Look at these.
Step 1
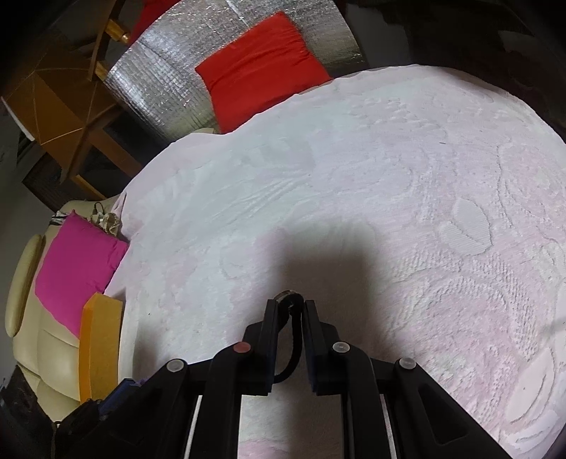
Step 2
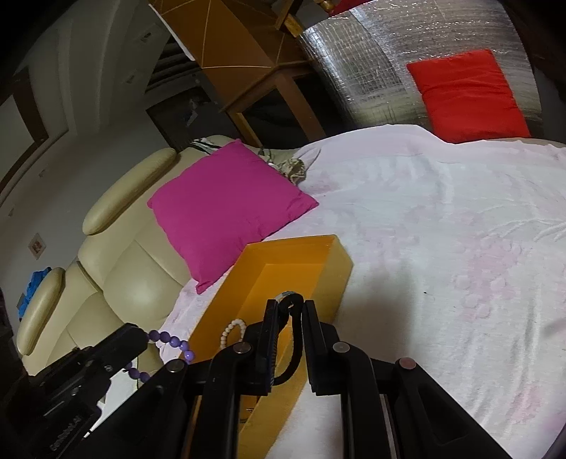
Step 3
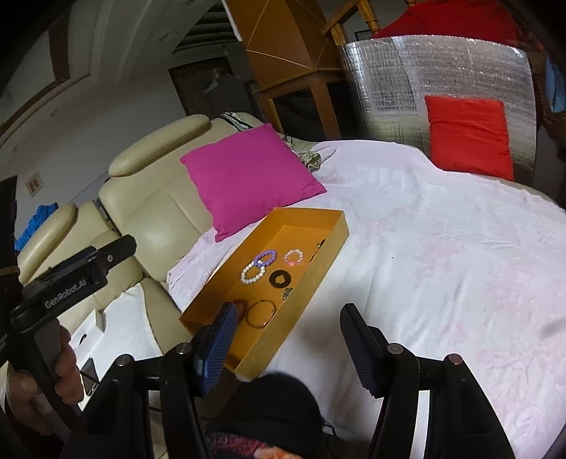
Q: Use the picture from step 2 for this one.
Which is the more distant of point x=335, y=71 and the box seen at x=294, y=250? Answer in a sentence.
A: That's point x=335, y=71.
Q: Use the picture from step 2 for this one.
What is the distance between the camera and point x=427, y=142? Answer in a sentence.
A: I'd say 420 mm.
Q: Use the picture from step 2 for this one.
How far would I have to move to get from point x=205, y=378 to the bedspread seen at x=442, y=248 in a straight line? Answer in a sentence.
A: I get 303 mm.
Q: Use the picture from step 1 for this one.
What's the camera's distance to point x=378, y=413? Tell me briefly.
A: Estimated at 45 mm.
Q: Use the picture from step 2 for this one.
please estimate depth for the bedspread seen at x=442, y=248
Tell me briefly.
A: Roughly 241 mm from the viewpoint.
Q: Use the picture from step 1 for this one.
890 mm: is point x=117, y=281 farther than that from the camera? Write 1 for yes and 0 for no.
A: 0
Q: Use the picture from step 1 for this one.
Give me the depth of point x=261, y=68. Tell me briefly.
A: Around 511 mm.
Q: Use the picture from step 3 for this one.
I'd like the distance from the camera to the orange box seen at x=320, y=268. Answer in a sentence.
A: I'd say 390 mm.
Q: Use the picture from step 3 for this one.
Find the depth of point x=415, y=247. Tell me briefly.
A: Around 380 mm.
